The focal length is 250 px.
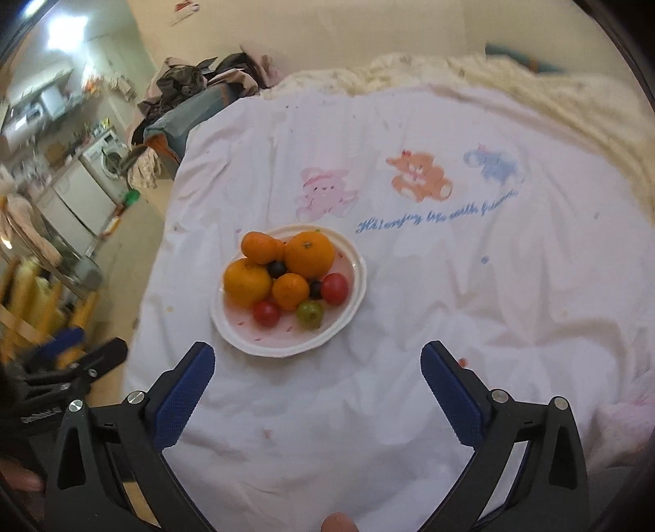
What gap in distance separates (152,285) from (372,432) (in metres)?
0.38

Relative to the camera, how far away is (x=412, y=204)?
0.35 metres

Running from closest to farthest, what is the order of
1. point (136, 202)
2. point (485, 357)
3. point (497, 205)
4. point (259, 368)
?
point (485, 357) < point (259, 368) < point (497, 205) < point (136, 202)

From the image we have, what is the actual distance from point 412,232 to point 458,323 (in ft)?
0.45

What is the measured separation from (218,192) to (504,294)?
1.680 feet

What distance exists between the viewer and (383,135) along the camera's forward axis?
477 mm

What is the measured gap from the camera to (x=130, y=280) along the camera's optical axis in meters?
1.24

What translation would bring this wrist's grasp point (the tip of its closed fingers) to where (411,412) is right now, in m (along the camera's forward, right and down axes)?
(0.057, 0.081, 0.086)

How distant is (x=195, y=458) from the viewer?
19.1 centimetres

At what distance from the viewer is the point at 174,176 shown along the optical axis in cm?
56.0

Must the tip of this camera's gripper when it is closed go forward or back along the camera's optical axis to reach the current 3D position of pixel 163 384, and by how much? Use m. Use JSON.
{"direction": "back", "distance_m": 0.057}

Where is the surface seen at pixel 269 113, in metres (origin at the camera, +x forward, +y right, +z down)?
(0.670, -0.152, -0.496)

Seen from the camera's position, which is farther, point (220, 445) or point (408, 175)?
point (408, 175)

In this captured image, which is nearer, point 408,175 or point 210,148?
point 408,175

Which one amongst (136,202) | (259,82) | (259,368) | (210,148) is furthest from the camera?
(136,202)

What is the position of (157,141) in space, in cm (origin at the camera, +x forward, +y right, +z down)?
(45.7, -38.5, -31.3)

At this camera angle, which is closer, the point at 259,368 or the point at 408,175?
the point at 259,368

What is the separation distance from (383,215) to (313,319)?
0.18 metres

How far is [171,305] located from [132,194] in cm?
256.9

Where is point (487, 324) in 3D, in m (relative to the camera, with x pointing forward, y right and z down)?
(0.222, 0.181, 0.056)

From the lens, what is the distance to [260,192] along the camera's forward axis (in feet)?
1.46

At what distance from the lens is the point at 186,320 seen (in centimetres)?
30.4

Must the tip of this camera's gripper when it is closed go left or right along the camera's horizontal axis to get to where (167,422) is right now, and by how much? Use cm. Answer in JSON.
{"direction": "left", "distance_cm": 5.2}

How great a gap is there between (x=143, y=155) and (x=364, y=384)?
3.201ft

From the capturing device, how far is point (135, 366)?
0.887ft

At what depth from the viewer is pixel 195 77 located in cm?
62.9

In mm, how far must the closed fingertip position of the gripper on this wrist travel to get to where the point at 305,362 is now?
141
